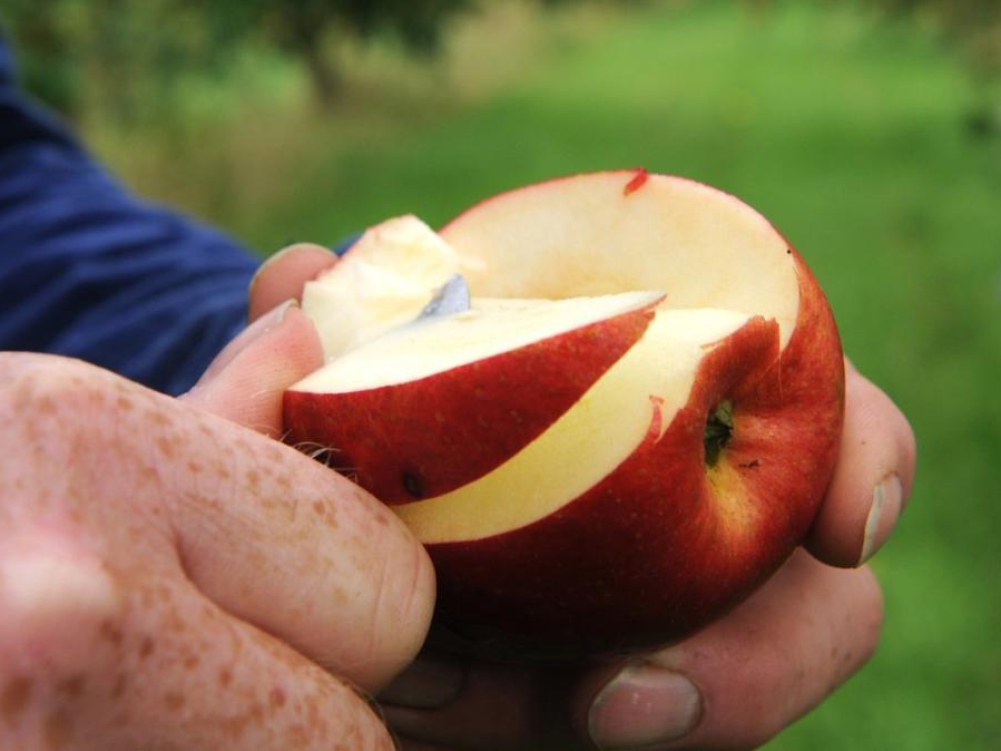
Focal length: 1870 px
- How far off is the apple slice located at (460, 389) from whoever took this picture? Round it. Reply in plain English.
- Roughly 10 inches from the viewpoint.
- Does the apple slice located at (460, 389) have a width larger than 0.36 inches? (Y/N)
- Y
